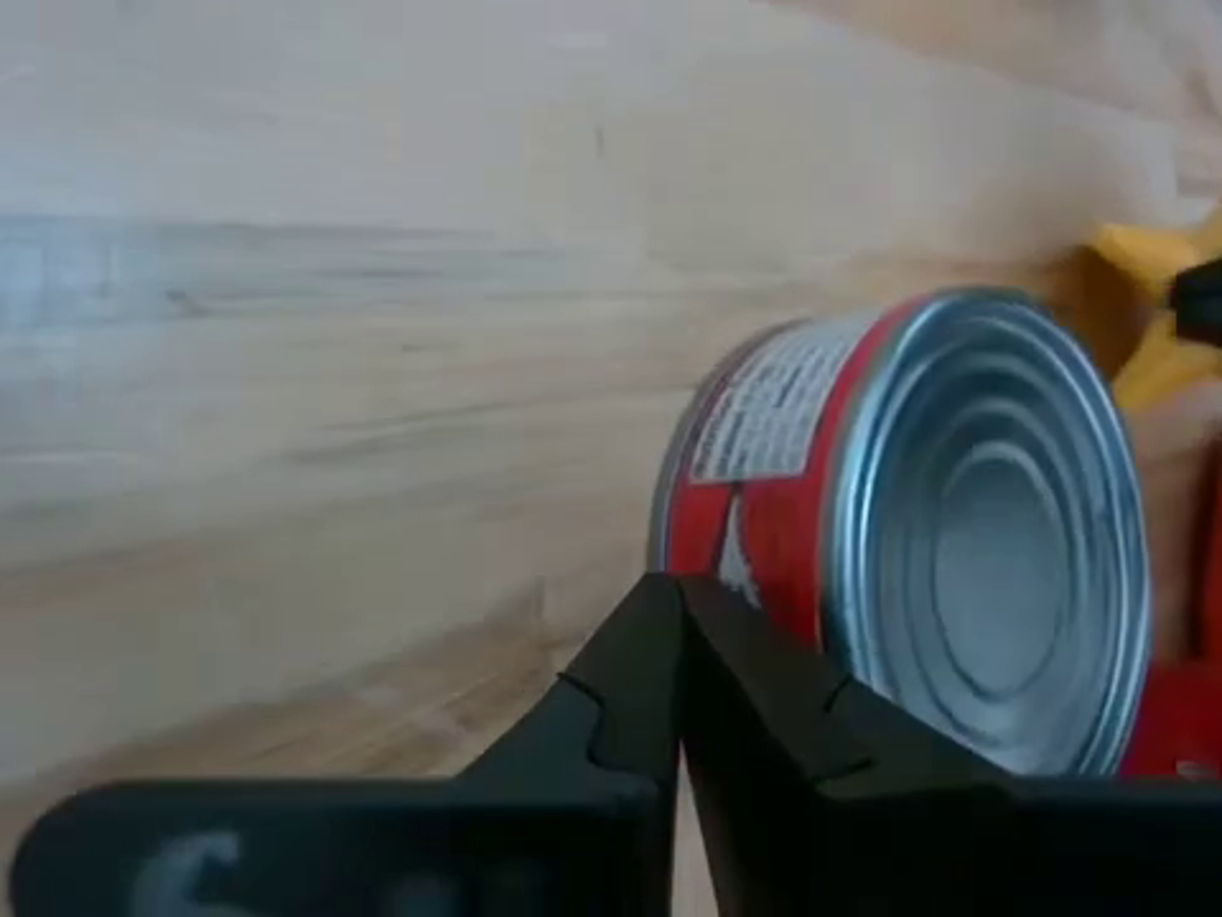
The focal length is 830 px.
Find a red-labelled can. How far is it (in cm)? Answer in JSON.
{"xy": [897, 487], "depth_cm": 10.1}
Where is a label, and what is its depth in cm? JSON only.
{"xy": [754, 434], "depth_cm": 10.8}
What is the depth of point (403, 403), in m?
0.101
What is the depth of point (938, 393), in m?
0.106
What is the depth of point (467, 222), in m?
0.108
